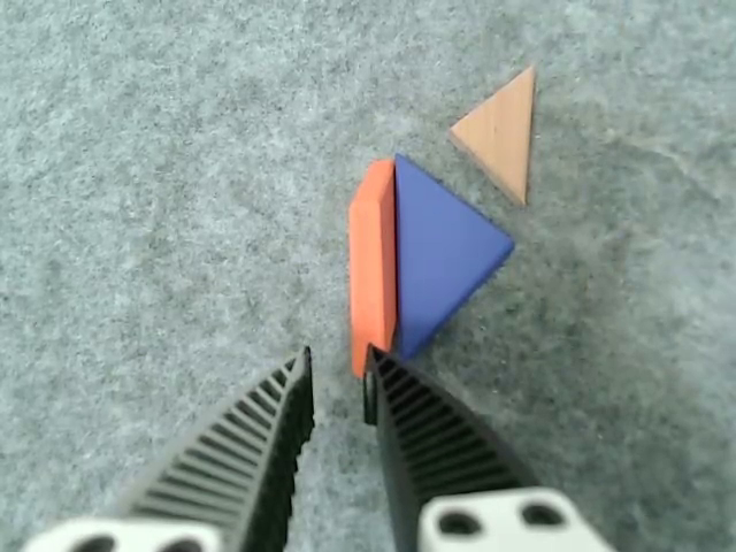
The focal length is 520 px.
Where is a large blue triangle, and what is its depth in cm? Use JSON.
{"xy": [443, 246], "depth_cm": 14.4}
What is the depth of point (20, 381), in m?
0.17
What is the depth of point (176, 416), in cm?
16.6
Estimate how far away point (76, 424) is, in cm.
17.1
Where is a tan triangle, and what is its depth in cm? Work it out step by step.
Pixel: (503, 131)
Edges: (451, 130), (530, 135)
Span in the image = √((530 - 451)² + (135 - 130)²) = 79 px
Physical span ≈ 2.3 cm
Depth = focal length · physical span / span in the image = 520 · 2.3 / 79 = 15.1 cm
